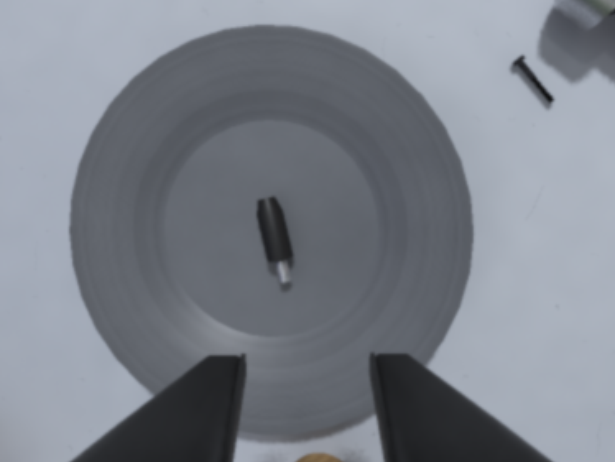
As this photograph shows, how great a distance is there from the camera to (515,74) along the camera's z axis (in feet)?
0.69

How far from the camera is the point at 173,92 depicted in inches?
8.42

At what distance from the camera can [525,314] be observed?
0.22 m

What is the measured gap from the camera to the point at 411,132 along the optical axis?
7.94 inches

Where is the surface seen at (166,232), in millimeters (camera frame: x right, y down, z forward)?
(-69, 0, 232)

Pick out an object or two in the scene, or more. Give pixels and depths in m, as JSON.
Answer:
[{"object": "plate", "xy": [332, 191], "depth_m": 0.220}, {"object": "plug", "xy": [275, 235], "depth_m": 0.213}, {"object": "bolt", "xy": [533, 78], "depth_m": 0.204}]

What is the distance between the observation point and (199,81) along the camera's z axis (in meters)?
0.21

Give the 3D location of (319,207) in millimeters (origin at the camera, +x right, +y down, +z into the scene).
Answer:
(5, -11, 221)

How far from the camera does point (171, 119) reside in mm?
218

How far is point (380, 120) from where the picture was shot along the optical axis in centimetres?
20.6

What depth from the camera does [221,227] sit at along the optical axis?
0.23m
